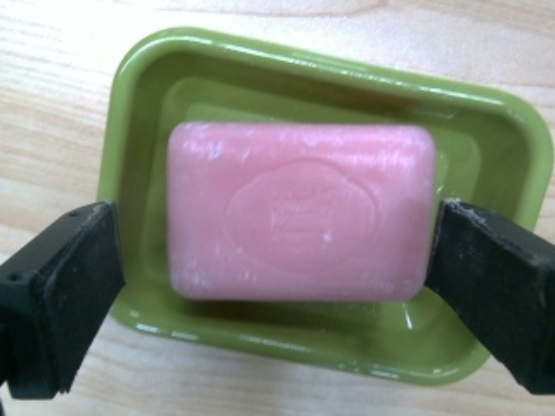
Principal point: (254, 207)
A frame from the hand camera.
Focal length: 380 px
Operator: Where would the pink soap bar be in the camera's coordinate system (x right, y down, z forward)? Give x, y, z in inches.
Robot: [0.5, -0.1, 3.8]
